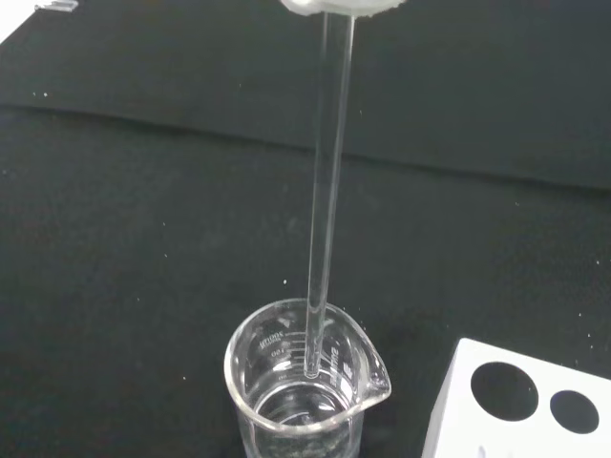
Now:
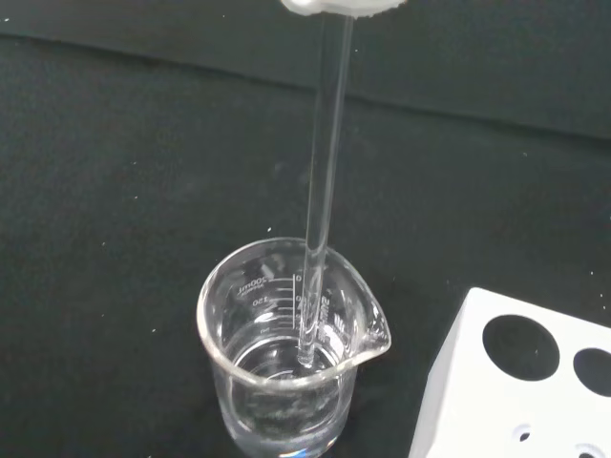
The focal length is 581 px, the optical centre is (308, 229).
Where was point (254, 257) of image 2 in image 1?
[272, 315]
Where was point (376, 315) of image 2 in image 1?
[377, 366]
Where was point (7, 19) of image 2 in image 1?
[45, 94]
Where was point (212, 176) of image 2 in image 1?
[232, 232]
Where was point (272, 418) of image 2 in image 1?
[290, 457]
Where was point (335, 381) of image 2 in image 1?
[345, 423]
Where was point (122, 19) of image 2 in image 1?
[148, 88]
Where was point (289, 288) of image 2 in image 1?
[302, 340]
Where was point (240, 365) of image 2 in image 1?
[261, 411]
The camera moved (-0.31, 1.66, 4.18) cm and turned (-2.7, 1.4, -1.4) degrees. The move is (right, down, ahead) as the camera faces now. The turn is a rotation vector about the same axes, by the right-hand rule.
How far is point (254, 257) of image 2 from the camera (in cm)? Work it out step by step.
In image 1: (272, 315)
Lens distortion: small
Without the rotation = (272, 315) rotated by (2.7, -1.4, 1.4) degrees = (256, 286)
Disparity in y = 286 - 257 = 29 px
Pixels from centre = 286 - 229 = 57 px
Depth = (focal length * move down - pixels from centre * move ahead) / disparity = (581 * 1.66 - 57 * 4.18) / 29 = (964.46 - 238.26) / 29 = 726.2 / 29 = 25.0 cm
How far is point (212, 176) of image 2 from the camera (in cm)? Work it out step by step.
In image 1: (232, 232)
Lens distortion: small
Without the rotation = (232, 232) rotated by (2.7, -1.4, 1.4) degrees = (218, 203)
Disparity in y = 203 - 176 = 27 px
Pixels from centre = 203 - 229 = -26 px
Depth = (focal length * move down - pixels from centre * move ahead) / disparity = (581 * 1.66 - (-26) * 4.18) / 27 = (964.46 - (-108.68)) / 27 = 1073.14 / 27 = 39.7 cm
